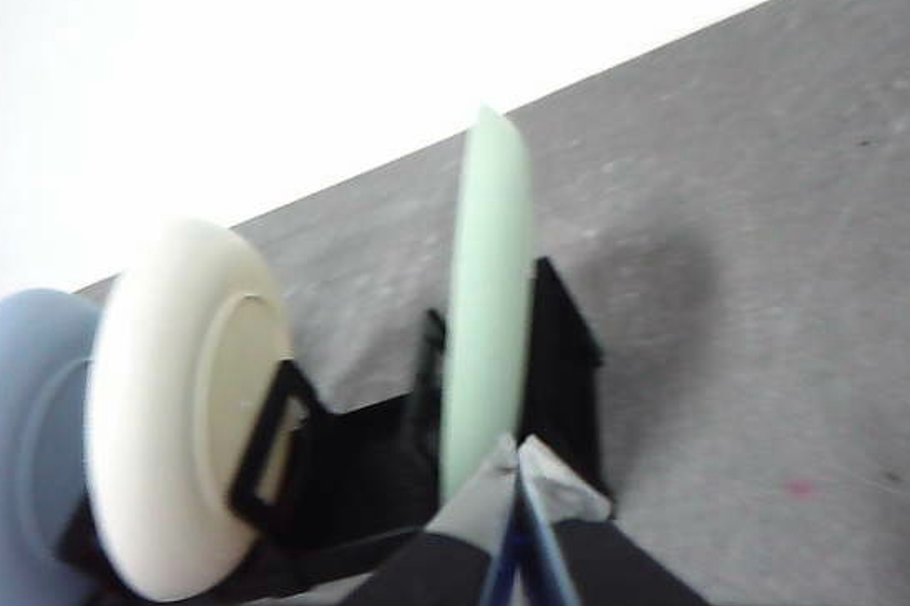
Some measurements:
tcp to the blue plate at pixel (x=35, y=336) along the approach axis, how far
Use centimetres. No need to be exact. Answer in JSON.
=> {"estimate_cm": 25}
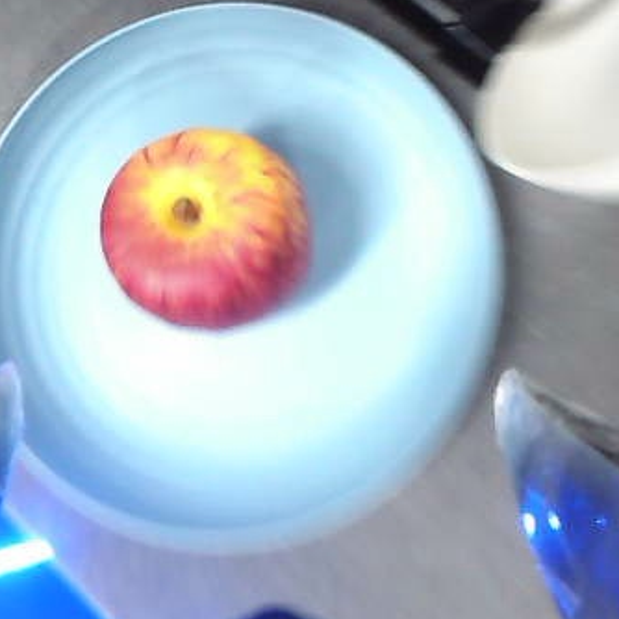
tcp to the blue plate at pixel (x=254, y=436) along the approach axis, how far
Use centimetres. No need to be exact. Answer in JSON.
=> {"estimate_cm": 15}
